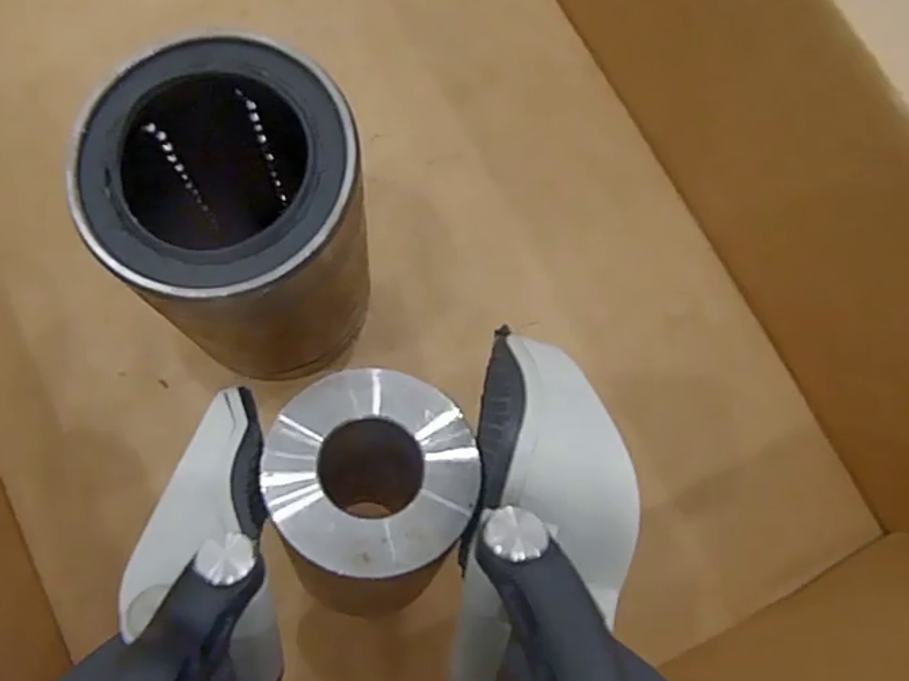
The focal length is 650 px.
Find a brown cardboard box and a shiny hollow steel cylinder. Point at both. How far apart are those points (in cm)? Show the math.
Brown cardboard box: pixel (737, 76), depth ≈ 14.4 cm
Shiny hollow steel cylinder: pixel (213, 177), depth ≈ 13.0 cm
Gap across the image ≈ 11.9 cm
Depth gap = 14.4 - 13.0 = 1.4 cm
Straight-line distance = sqrt(gap across the image^2 + depth gap^2) = sqrt(11.9^2 + 1.4^2) = 12.0 cm
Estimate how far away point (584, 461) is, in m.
0.102
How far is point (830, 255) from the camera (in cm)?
14.2
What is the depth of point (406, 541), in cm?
10.4
